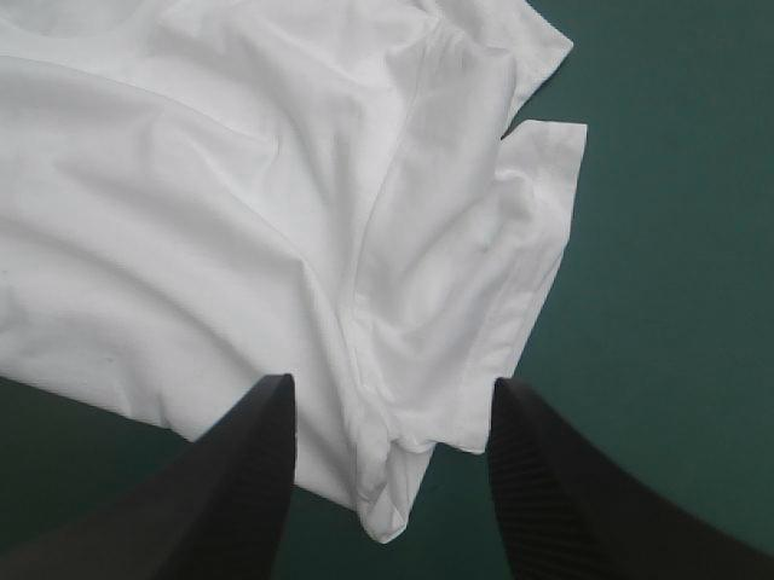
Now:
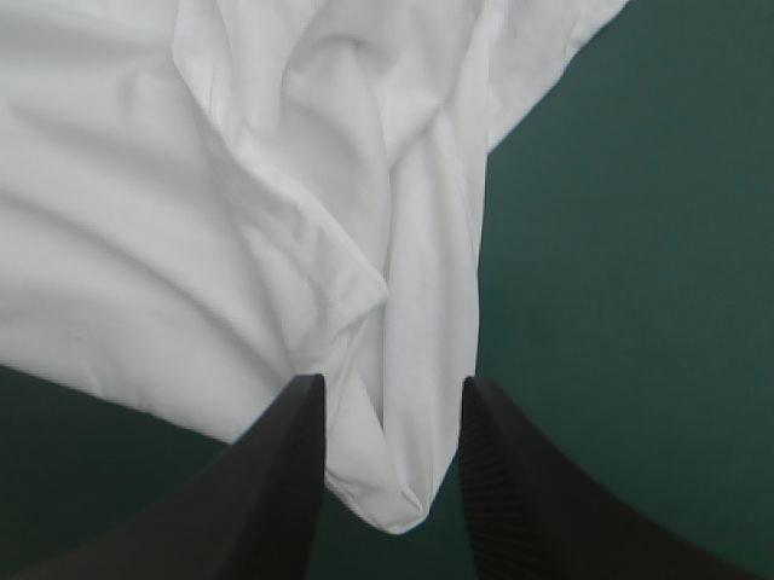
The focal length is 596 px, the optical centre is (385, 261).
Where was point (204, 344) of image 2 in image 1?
[217, 366]
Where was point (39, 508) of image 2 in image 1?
[67, 517]
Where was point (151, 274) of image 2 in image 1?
[174, 306]
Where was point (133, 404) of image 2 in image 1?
[154, 420]
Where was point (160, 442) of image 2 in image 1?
[176, 456]
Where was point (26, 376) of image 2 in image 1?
[63, 397]
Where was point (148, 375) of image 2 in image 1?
[168, 394]
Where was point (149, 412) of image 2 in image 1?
[167, 428]
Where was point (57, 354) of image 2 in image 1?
[91, 376]
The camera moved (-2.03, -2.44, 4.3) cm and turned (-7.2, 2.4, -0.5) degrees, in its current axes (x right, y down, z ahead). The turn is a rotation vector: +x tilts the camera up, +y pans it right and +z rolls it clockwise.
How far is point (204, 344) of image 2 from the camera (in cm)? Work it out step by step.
In image 1: (217, 366)
Lens distortion: small
With the camera's turn undone = (217, 366) rotated by (7.2, -2.4, 0.5) degrees = (192, 289)
Disparity in y = 289 - 344 = -55 px
Pixels from centre = 289 - 261 = 28 px
Depth = (focal length * move down - pixels from centre * move ahead) / disparity = (596 * (-2.44) - 28 * 4.3) / (-55) = (-1454.24 - 120.4) / (-55) = -1574.64 / (-55) = 28.6 cm
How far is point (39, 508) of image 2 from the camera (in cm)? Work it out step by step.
In image 1: (67, 517)
Lens distortion: small
With the camera's turn undone = (67, 517) rotated by (7.2, -2.4, 0.5) degrees = (47, 434)
Disparity in y = 434 - 508 = -74 px
Pixels from centre = 434 - 261 = 173 px
Depth = (focal length * move down - pixels from centre * move ahead) / disparity = (596 * (-2.44) - 173 * 4.3) / (-74) = (-1454.24 - 743.9) / (-74) = -2198.14 / (-74) = 29.7 cm
